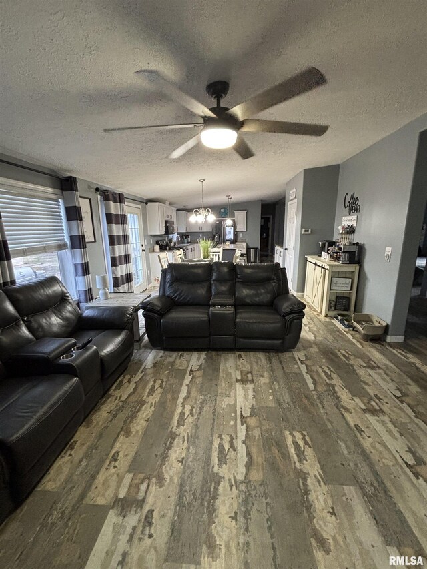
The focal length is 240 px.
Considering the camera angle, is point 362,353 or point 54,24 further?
point 362,353

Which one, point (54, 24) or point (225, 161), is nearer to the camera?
point (54, 24)

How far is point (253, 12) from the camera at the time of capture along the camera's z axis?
1.07 m

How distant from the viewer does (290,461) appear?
149 centimetres

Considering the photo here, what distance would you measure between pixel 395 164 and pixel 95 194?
4.09m

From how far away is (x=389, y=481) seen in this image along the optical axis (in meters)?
1.37

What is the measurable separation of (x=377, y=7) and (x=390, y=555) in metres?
2.47

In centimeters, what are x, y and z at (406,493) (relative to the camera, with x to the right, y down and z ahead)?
(106, 115, 131)

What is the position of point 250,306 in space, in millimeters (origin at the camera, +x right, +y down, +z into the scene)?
(492, 293, 3174)

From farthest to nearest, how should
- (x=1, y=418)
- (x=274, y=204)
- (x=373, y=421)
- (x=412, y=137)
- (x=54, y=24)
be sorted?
(x=274, y=204)
(x=412, y=137)
(x=373, y=421)
(x=1, y=418)
(x=54, y=24)

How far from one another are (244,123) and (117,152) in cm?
155

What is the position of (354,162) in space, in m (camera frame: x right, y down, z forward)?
(2.18, -1.89, 3.69)

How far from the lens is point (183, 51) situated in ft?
4.15

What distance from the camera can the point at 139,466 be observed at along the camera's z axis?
148 centimetres

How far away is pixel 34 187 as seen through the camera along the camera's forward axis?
2623 mm

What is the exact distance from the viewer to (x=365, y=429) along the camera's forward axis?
1716 millimetres

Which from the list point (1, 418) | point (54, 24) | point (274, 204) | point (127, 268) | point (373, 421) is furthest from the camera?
point (274, 204)

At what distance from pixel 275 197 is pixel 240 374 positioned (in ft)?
24.2

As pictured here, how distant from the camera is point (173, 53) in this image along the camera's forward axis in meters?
1.27

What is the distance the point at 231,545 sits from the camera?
1.10 m

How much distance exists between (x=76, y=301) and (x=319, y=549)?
3.40 meters

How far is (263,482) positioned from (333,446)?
21.9 inches

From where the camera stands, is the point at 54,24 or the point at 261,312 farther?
the point at 261,312
